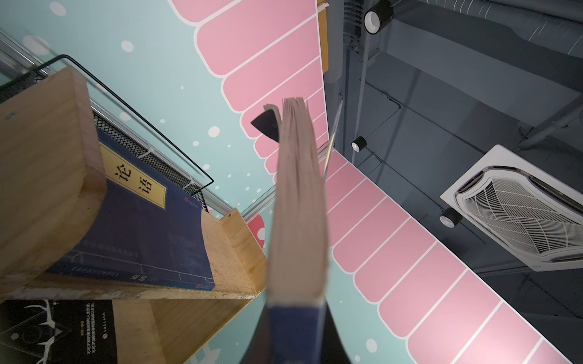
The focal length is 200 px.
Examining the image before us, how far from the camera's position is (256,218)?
86.5cm

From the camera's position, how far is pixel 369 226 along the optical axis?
0.756m

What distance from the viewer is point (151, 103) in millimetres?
408

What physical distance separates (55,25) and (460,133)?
11.085 ft

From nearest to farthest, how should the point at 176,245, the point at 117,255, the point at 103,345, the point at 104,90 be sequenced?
the point at 117,255 → the point at 176,245 → the point at 103,345 → the point at 104,90

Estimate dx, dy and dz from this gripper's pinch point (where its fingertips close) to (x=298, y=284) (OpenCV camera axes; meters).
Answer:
(0.002, -0.025, -0.042)

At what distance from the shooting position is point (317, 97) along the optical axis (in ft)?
2.362

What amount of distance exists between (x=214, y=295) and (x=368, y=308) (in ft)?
1.812

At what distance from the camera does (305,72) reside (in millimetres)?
618

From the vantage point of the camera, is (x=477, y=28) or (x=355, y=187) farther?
(x=477, y=28)

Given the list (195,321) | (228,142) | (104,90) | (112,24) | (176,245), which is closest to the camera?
(176,245)

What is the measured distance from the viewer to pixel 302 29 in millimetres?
528

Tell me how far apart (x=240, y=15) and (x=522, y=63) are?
6.308 ft

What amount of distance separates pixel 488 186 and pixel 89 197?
2.384 meters

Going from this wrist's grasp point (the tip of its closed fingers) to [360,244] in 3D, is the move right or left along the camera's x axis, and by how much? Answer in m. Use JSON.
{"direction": "right", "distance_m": 0.237}

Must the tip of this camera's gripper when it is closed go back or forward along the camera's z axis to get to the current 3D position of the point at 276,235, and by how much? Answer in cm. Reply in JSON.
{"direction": "back", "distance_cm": 3.6}

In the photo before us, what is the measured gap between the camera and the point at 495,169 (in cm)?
160.2

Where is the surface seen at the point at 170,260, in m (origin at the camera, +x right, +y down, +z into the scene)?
(-0.135, 0.085, 0.221)

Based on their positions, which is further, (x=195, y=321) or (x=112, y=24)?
(x=195, y=321)

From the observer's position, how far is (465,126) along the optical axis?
249.3 centimetres

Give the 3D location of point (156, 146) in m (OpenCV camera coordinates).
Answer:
(-0.315, -0.062, 0.462)

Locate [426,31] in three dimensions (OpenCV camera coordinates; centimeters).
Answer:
(110.3, -113.9, 170.8)

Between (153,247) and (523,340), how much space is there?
35.76 inches

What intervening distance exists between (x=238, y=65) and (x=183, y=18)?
0.438ft

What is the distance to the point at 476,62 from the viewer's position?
154.0 cm

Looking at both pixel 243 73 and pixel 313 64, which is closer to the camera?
pixel 243 73

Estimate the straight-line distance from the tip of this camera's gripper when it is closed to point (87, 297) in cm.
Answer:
16.3
